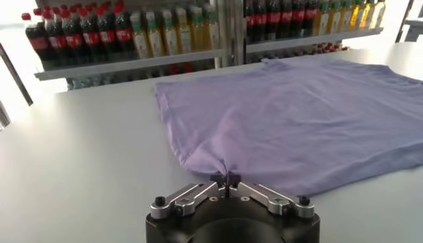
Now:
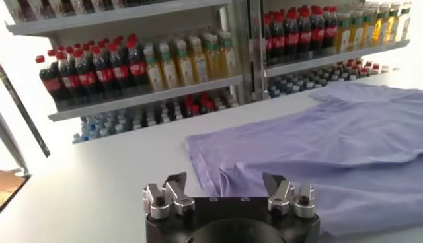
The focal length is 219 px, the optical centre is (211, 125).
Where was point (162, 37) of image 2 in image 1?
[150, 7]
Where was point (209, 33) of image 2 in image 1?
[196, 6]
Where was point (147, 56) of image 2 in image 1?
[133, 23]
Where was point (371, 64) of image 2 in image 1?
[347, 49]
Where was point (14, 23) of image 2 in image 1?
out of view
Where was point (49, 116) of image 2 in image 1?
[35, 75]
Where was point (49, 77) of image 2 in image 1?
[36, 36]
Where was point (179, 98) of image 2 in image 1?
[164, 66]
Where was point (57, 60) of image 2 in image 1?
[43, 19]
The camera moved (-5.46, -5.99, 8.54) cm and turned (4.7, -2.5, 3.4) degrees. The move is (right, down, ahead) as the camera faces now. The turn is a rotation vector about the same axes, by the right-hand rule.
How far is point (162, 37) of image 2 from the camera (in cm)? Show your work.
Same point in image 1: (150, 7)
Lens distortion: small
With the camera's turn undone = (150, 7) rotated by (-4.7, 2.5, -3.4) degrees = (156, 34)
Disparity in x = 156 - 162 = -6 px, too small to triangulate
Depth by eye: about 112.9 cm
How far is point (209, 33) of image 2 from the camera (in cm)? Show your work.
Same point in image 1: (196, 6)
Lens distortion: small
With the camera's turn undone = (196, 6) rotated by (-4.7, 2.5, -3.4) degrees = (200, 29)
Disparity in x = 200 - 209 = -9 px, too small to triangulate
Depth by eye: about 108.9 cm
